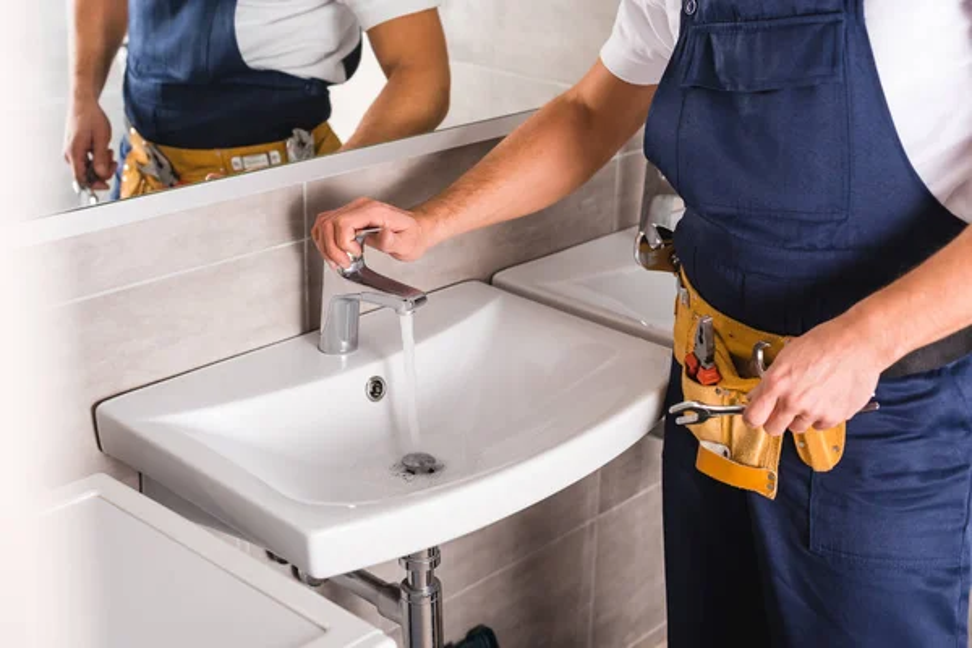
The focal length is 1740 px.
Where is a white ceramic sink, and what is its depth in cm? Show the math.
Location: (353, 447)
Edge pixels: (110, 452), (665, 384)
Size in pixels = √((665 − 110)² + (452 − 384)²) = 559 px
Real size ≈ 60.9 cm
Distance = focal length × real size ÷ size in pixels = 1740 × 60.9 ÷ 559 = 189.6 cm
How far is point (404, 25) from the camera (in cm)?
196.6
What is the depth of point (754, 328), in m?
1.757
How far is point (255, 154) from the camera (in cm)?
188.4
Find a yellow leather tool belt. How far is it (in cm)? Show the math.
Location: (734, 387)
Edge pixels: (681, 274), (775, 496)
Size in pixels = √((775 − 681)² + (496 − 274)²) = 241 px
Real size ≈ 24.3 cm
Distance = focal length × real size ÷ size in pixels = 1740 × 24.3 ÷ 241 = 175.4 cm
